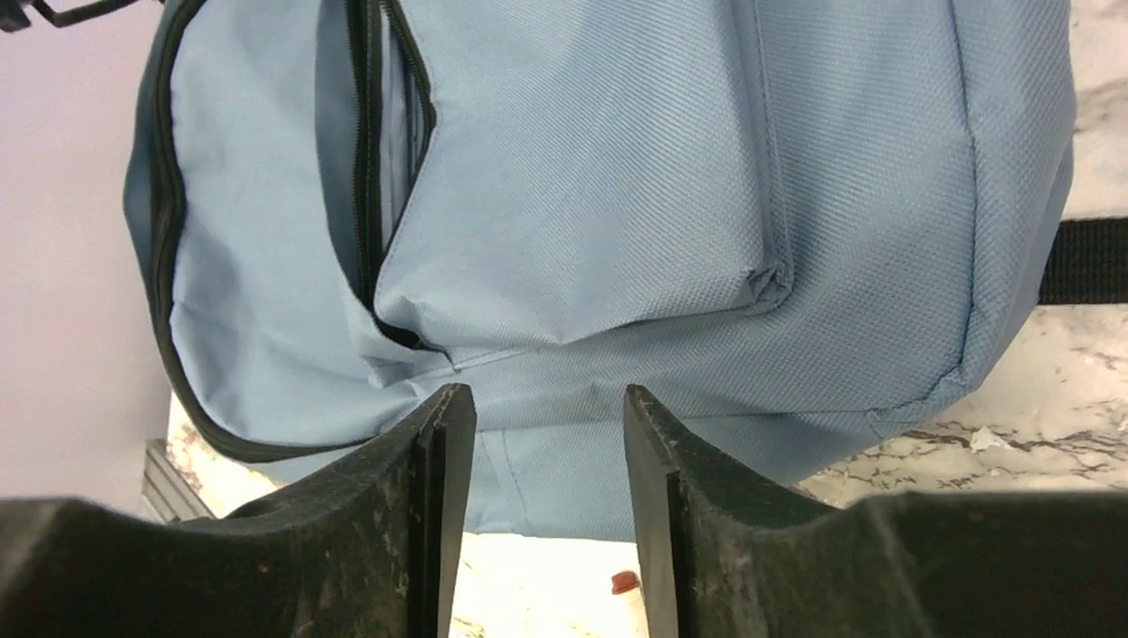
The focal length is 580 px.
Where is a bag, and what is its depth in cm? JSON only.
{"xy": [546, 202], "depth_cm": 18.5}
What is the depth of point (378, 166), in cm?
24.5
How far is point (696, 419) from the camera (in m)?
0.177
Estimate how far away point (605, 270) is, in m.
0.161
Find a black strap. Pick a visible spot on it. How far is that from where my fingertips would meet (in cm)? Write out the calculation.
Where the fingertips would meet: pixel (547, 396), depth ≈ 14.9 cm
Black strap: pixel (1087, 266), depth ≈ 16.7 cm
Ahead = object depth - fingertip depth = 16.7 - 14.9 = 1.8 cm
Right of the fingertips ≈ 15.8 cm
Down from the fingertips ≈ -3.6 cm
Distance = √(ahead² + right² + down²) = √(1.8² + 15.8² + (-3.6)²) = 16.3 cm
